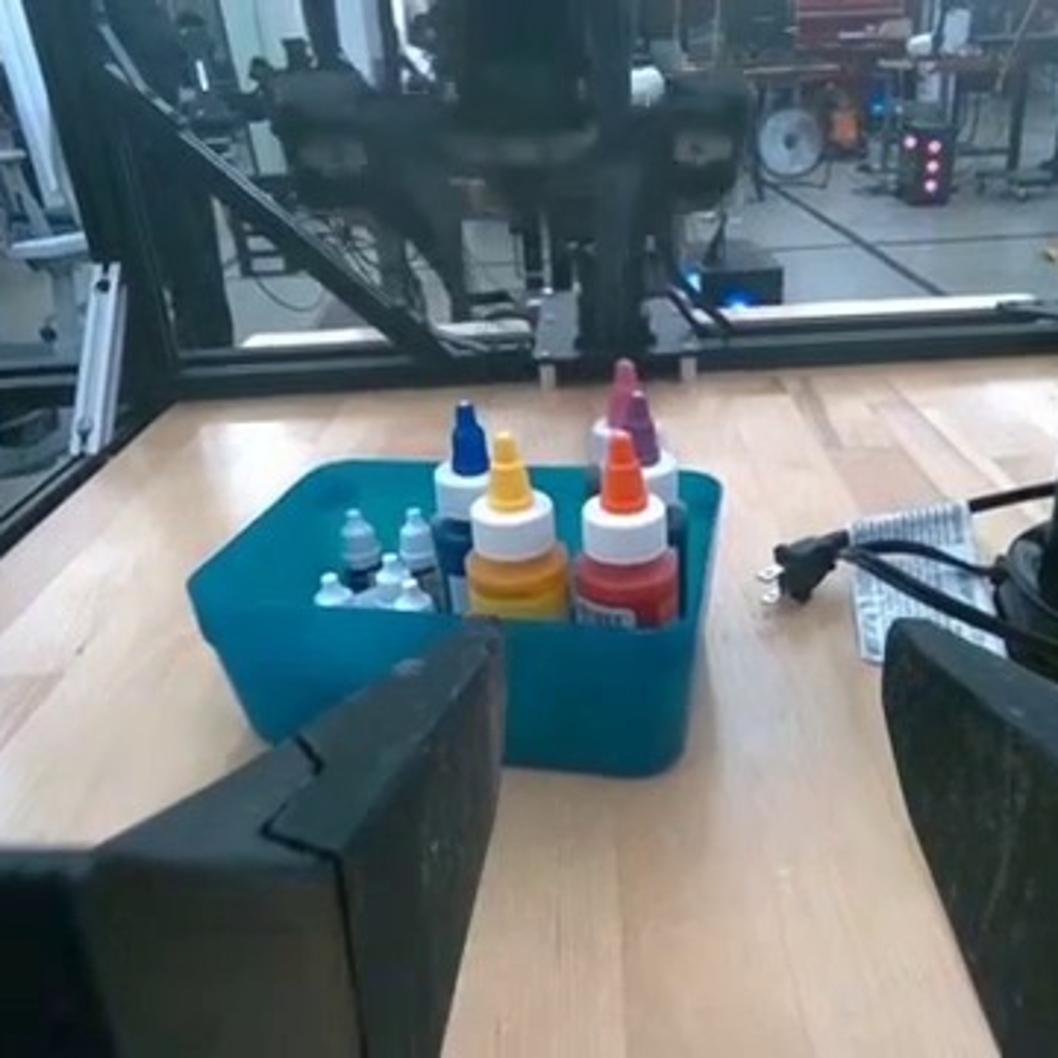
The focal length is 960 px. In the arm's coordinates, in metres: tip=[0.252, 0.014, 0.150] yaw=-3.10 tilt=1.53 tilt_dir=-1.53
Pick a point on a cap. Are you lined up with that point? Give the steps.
Cap: pixel (515, 515)
Spot straight below the gripper: below the picture
Offset right in the picture ≈ -0.042 m
Offset up in the picture ≈ 0.182 m
Picture right, in the arm's axes = (cos(yaw), sin(yaw)) = (cos(-3.10), sin(-3.10)) = (-0.999, -0.042)
Picture up, in the arm's axes = (-sin(yaw), cos(yaw)) = (0.042, -0.999)
Move = offset right * picture right + offset up * picture up = -0.042 * (-0.999, -0.042) + 0.182 * (0.042, -0.999) = (0.050, -0.180) m
New position = tip + move = (0.252, 0.014) + (0.050, -0.180) = (0.302, -0.166) m
Length of the move = sqrt(0.050^2 + (-0.180)^2) = 0.187 m
Lined up (within 0.02 m)? 0.187 >= 0.02, so no
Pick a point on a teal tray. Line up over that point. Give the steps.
Teal tray: pixel (598, 677)
Spot straight below the gripper: below the picture
Offset right in the picture ≈ -0.019 m
Offset up in the picture ≈ 0.162 m
Picture right, in the arm's axes = (cos(yaw), sin(yaw)) = (cos(-3.10), sin(-3.10)) = (-0.999, -0.042)
Picture up, in the arm's axes = (-sin(yaw), cos(yaw)) = (0.042, -0.999)
Move = offset right * picture right + offset up * picture up = -0.019 * (-0.999, -0.042) + 0.162 * (0.042, -0.999) = (0.026, -0.161) m
New position = tip + move = (0.252, 0.014) + (0.026, -0.161) = (0.278, -0.147) m
Length of the move = sqrt(0.026^2 + (-0.161)^2) = 0.163 m
Already lined up (within 0.02 m)? 0.163 >= 0.02, so no
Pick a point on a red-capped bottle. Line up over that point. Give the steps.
Red-capped bottle: pixel (633, 562)
Spot straight below the gripper: below the picture
Offset right in the picture ≈ -0.007 m
Offset up in the picture ≈ 0.175 m
Picture right, in the arm's axes = (cos(yaw), sin(yaw)) = (cos(-3.10), sin(-3.10)) = (-0.999, -0.042)
Picture up, in the arm's axes = (-sin(yaw), cos(yaw)) = (0.042, -0.999)
Move = offset right * picture right + offset up * picture up = -0.007 * (-0.999, -0.042) + 0.175 * (0.042, -0.999) = (0.014, -0.175) m
New position = tip + move = (0.252, 0.014) + (0.014, -0.175) = (0.266, -0.161) m
Length of the move = sqrt(0.014^2 + (-0.175)^2) = 0.176 m
Already lined up (within 0.02 m)? 0.176 >= 0.02, so no
